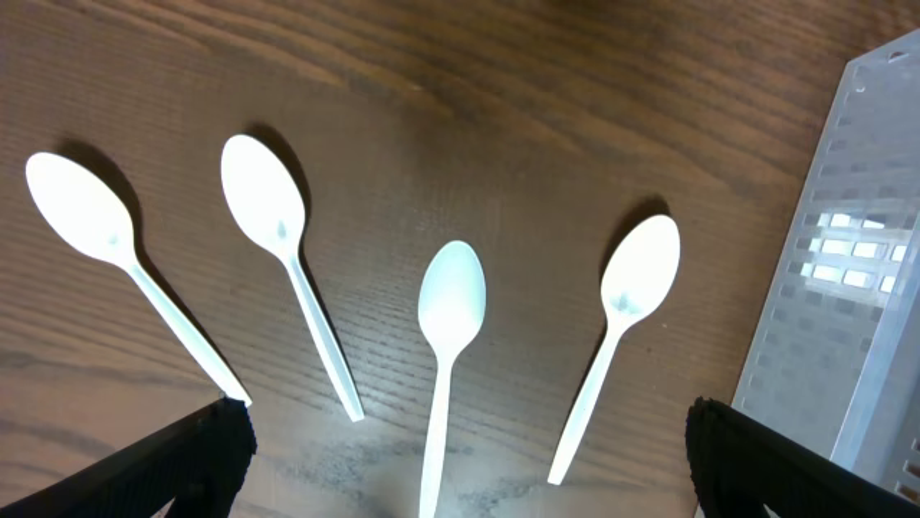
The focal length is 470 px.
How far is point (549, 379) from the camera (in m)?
0.273
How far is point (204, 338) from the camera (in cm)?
26.3
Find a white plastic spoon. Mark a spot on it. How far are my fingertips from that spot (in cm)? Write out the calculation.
Where the fingertips would meet: at (458, 425), depth ~ 9.5 cm
White plastic spoon: at (260, 187), depth ~ 24.3 cm
Forward = object depth - fingertip depth = 24.3 - 9.5 = 14.8 cm
Right of the fingertips ~ -10.5 cm
Down from the fingertips ~ -7.2 cm
Distance = sqrt(forward**2 + right**2 + down**2) = sqrt(14.8**2 + (-10.5)**2 + (-7.2)**2) = 19.5 cm
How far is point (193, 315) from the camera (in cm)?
26.3
